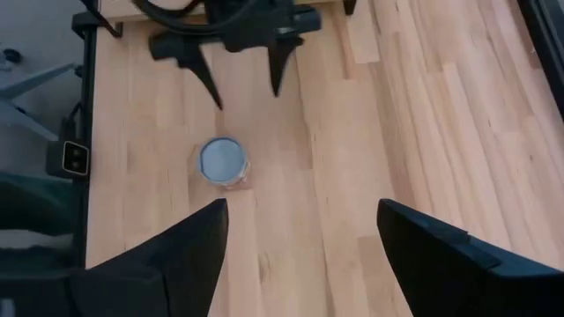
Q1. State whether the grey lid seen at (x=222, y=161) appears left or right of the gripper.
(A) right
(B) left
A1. (B) left

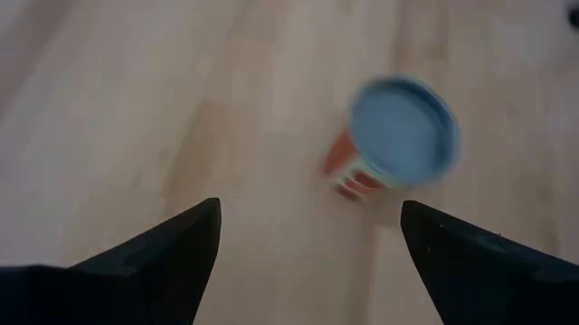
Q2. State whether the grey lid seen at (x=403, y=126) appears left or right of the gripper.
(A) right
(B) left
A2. (A) right

